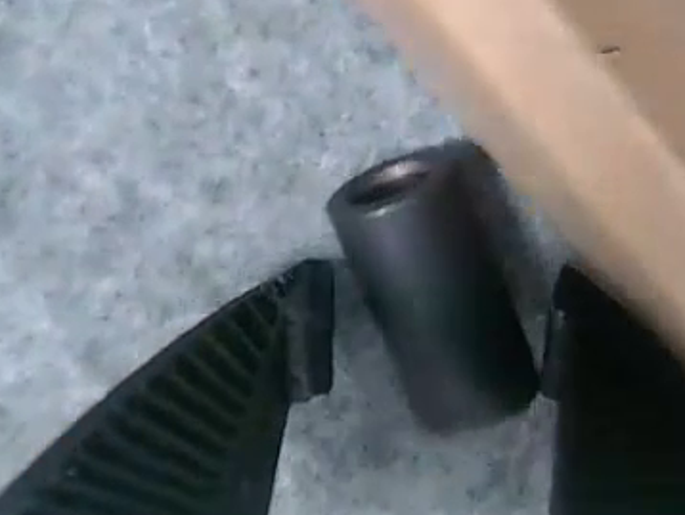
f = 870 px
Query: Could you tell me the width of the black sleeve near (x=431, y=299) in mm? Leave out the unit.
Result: 19
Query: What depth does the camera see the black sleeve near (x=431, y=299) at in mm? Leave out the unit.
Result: 111
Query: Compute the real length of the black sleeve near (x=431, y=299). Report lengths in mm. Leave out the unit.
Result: 37
